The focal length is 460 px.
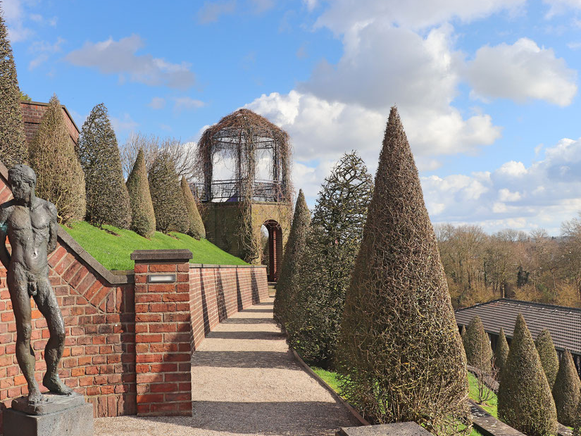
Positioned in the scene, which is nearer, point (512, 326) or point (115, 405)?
point (115, 405)

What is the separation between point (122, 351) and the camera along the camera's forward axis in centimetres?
538

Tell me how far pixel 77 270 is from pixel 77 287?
184mm

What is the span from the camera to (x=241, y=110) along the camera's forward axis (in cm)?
3045

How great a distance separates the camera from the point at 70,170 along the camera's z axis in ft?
38.4

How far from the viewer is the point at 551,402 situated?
1390cm

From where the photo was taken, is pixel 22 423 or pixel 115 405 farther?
pixel 115 405

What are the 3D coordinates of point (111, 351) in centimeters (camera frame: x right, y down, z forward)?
(-207, 154, 536)

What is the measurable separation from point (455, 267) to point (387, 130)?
39.7 metres

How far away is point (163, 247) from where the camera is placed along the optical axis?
16760mm

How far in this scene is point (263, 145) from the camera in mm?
30320

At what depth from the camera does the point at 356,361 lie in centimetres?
576

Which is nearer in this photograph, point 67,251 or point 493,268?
point 67,251

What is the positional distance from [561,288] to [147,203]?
32.5 metres

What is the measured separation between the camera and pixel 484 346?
73.5 ft

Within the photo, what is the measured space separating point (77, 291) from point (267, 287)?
26.0 m

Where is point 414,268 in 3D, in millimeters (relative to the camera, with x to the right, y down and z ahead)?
(1512, 618, 5663)

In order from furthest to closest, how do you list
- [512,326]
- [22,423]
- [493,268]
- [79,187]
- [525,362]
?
[493,268]
[512,326]
[525,362]
[79,187]
[22,423]

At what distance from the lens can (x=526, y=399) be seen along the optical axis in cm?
1375

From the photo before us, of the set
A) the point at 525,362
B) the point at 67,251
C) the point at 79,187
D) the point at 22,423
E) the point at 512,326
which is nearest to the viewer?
the point at 22,423

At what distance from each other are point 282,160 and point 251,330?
732 inches

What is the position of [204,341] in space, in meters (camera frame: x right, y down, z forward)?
(-2.13, 3.07, 11.47)

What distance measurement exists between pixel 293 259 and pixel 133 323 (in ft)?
31.5
